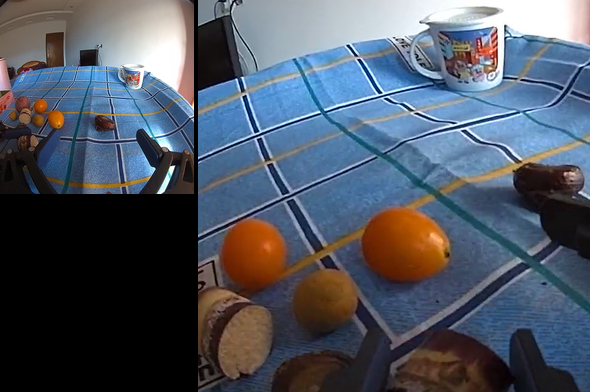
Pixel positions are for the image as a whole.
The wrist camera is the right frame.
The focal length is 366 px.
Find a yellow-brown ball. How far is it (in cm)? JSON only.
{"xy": [325, 300], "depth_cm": 14.0}
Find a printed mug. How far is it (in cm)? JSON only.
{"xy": [468, 48], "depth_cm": 37.3}
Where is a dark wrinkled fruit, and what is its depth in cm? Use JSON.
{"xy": [549, 181], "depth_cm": 19.9}
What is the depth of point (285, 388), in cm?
10.6
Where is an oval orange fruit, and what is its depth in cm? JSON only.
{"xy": [406, 244], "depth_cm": 15.9}
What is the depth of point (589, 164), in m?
0.258
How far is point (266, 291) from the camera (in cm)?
17.1
